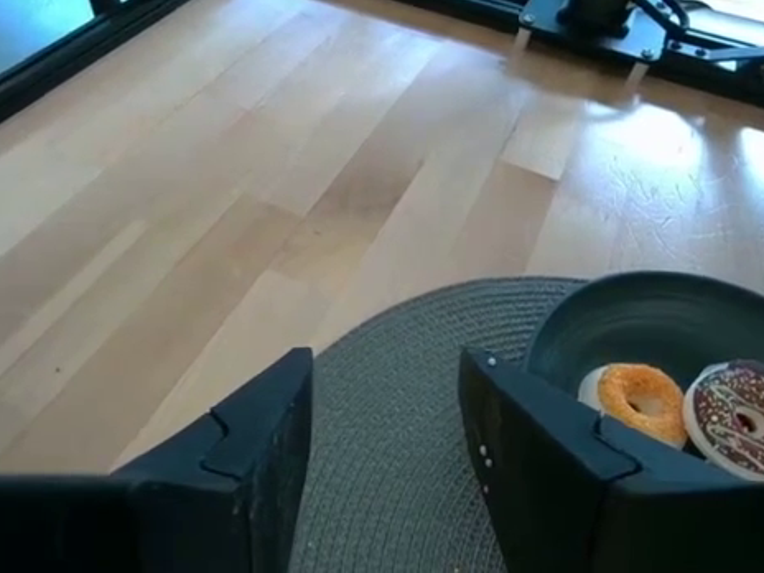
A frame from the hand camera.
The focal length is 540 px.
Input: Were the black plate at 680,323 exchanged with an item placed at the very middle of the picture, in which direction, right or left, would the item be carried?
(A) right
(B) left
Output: A
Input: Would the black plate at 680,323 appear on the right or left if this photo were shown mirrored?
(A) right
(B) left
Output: B
